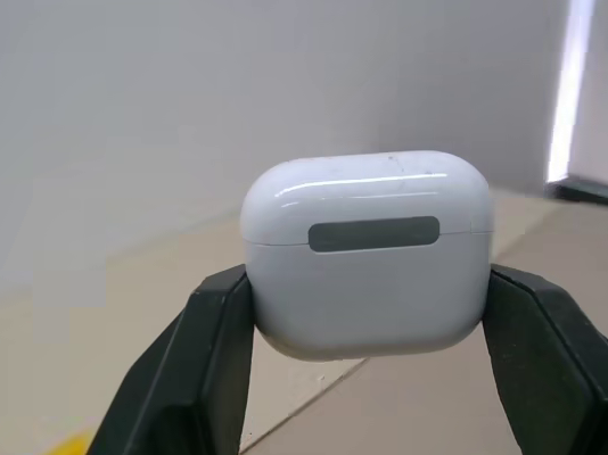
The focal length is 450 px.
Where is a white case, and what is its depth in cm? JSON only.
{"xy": [368, 246], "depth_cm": 8.4}
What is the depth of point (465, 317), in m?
0.090
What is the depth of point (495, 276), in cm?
9.0
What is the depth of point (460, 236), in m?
0.084
